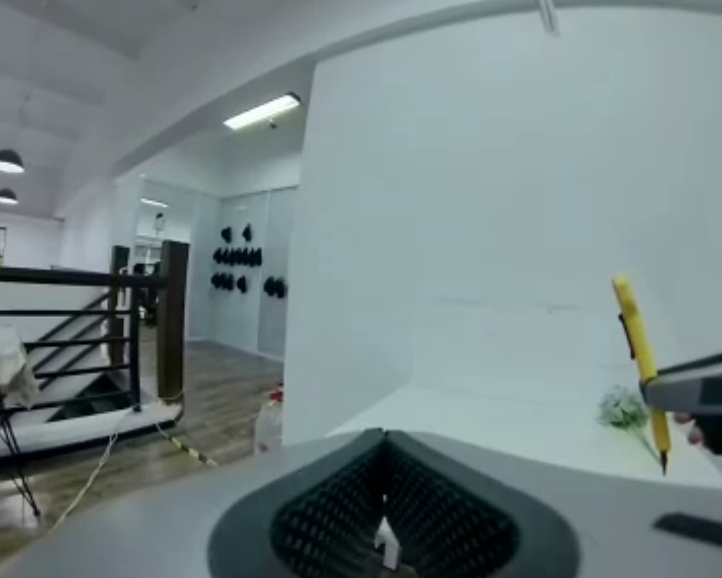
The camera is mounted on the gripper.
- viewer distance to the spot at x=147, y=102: 2.43 m.
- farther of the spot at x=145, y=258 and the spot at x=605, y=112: The spot at x=145, y=258.
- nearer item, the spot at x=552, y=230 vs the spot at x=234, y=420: The spot at x=552, y=230.
